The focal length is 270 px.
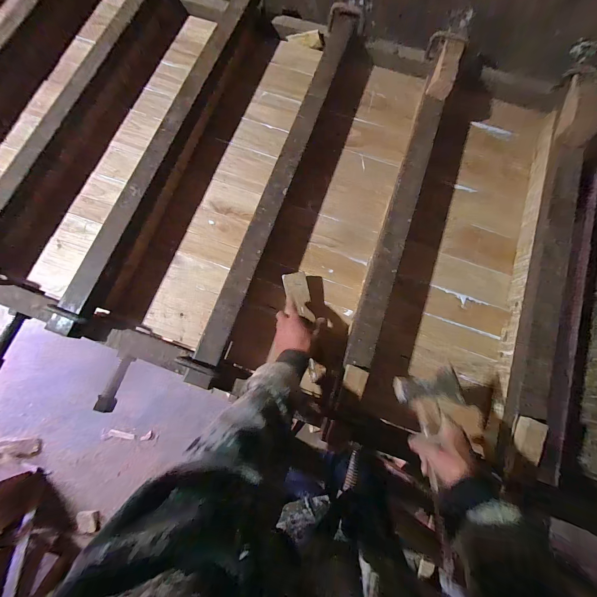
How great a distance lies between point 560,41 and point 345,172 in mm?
765

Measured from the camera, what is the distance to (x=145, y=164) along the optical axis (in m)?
0.690

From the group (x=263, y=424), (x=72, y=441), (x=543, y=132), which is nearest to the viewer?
(x=263, y=424)

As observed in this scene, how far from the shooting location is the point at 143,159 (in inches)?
27.47

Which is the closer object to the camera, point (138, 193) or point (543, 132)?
point (138, 193)

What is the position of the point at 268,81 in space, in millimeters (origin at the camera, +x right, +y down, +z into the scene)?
(-94, -675, 843)

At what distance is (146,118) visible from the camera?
81.3cm

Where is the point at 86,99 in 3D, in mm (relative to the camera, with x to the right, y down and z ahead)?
(-626, -588, 801)

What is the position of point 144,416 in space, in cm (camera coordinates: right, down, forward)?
(-77.1, 59.1, 135.7)

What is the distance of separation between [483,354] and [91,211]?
43.24 inches

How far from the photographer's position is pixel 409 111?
2.628ft

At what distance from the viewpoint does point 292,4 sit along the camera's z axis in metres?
0.946

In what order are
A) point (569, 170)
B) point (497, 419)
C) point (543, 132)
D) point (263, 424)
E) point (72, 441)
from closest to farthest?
point (263, 424) < point (497, 419) < point (569, 170) < point (543, 132) < point (72, 441)

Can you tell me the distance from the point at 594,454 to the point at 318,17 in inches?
57.84

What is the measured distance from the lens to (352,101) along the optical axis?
2.666 feet

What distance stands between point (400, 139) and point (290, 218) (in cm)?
41.5

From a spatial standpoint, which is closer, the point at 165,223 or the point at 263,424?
the point at 263,424

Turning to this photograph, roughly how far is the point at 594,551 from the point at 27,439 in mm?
2246

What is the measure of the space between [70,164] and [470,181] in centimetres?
117.2

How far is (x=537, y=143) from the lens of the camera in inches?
30.60

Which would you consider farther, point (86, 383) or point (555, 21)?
point (86, 383)

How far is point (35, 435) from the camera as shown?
1.424m

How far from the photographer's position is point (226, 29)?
2.555ft
